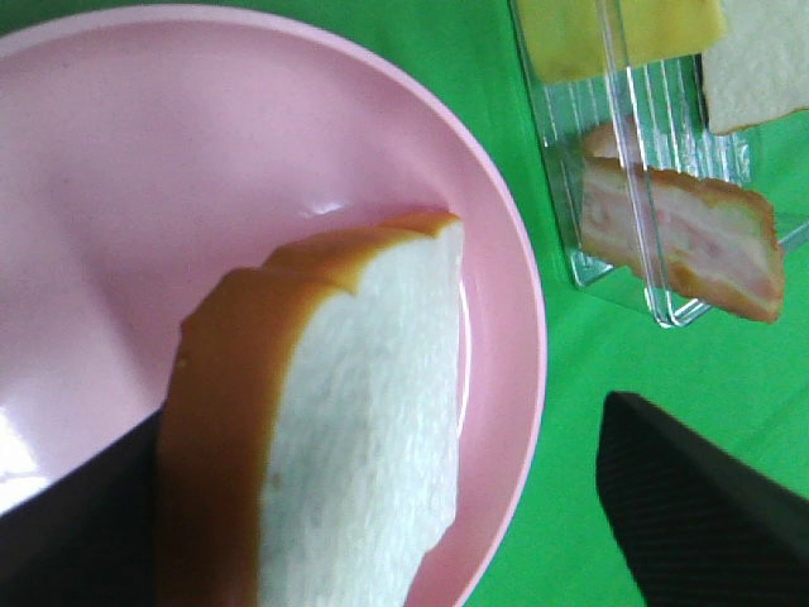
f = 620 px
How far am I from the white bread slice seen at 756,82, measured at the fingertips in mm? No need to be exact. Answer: Close to 242 millimeters.
